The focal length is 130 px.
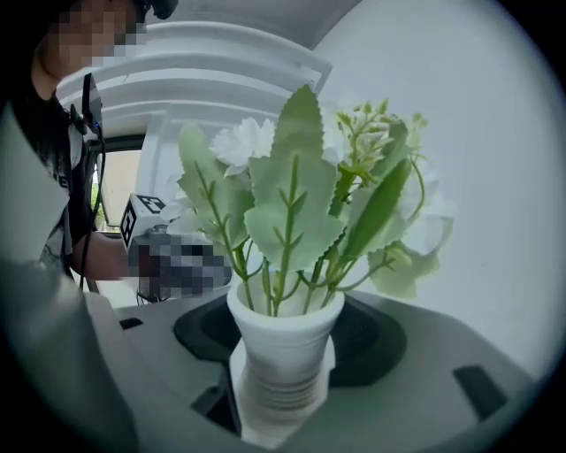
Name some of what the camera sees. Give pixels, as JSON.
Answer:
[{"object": "ribbed pot", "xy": [280, 324]}]

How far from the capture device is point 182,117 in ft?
2.04

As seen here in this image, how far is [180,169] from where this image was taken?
67.8cm

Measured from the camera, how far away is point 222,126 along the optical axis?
2.450 ft
